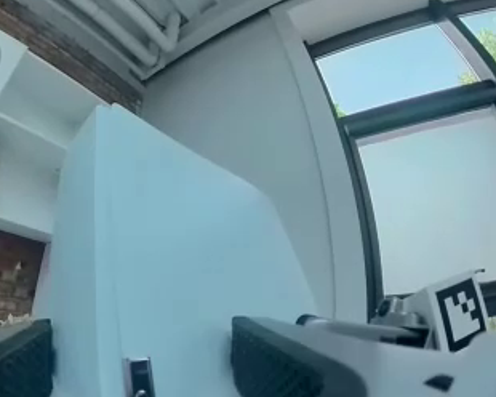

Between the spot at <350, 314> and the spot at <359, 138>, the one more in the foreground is the spot at <350, 314>.
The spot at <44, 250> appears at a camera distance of 806 mm.
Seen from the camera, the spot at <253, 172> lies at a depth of 1113 mm.
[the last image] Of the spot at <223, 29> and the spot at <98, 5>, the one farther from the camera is the spot at <223, 29>.
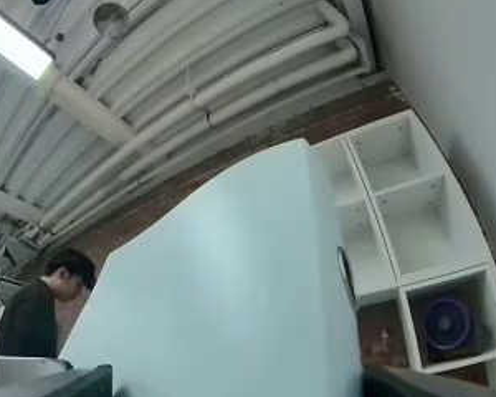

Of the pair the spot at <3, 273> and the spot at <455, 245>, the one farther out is the spot at <3, 273>.
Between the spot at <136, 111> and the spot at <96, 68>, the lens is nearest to the spot at <96, 68>.
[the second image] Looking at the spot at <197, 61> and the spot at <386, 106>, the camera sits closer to the spot at <386, 106>.
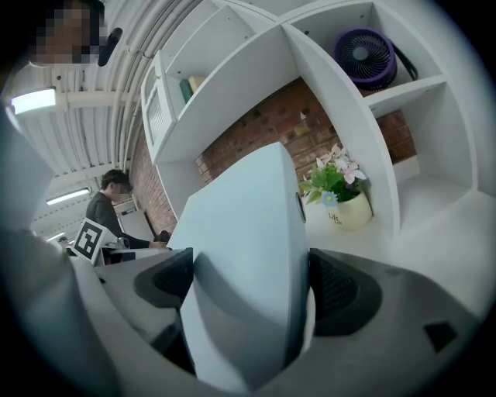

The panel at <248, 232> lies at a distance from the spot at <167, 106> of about 507 mm.
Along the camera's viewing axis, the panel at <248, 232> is 84 mm out.
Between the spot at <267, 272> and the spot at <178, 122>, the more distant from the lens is the spot at <178, 122>.
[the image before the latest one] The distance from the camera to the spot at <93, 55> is 1608 mm.
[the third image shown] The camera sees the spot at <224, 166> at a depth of 687 mm.
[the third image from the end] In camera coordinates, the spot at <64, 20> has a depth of 1030 mm.
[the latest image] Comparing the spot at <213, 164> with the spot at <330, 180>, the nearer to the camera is the spot at <330, 180>.
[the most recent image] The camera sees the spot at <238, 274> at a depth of 71 mm.
